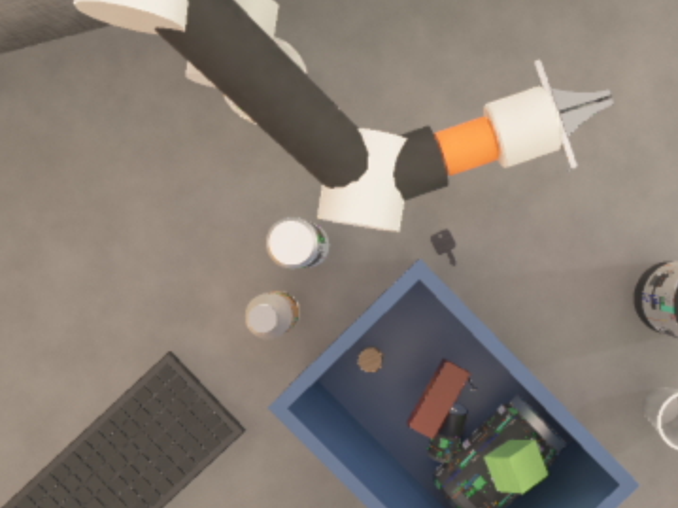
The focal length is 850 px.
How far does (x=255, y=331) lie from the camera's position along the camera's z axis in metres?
0.94

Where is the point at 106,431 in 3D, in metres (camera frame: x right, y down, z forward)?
(-0.271, 0.209, 1.025)

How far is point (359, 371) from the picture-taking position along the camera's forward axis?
1.01m

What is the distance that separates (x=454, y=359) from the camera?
1.00 meters

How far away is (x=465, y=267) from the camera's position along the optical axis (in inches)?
39.68

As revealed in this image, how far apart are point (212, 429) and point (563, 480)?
412 mm

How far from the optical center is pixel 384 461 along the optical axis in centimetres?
95.0

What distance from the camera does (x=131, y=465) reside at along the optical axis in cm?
102.3

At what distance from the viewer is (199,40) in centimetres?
64.2

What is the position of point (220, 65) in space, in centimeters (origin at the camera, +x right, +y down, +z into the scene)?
(-8.7, -14.0, 65.7)

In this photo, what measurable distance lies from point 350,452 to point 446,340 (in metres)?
0.21

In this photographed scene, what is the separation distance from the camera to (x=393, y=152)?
0.75 meters

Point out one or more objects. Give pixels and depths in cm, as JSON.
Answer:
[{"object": "battery", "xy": [448, 435], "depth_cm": 92.1}, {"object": "block", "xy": [516, 465], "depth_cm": 86.3}, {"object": "jar", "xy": [473, 469], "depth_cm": 92.3}]
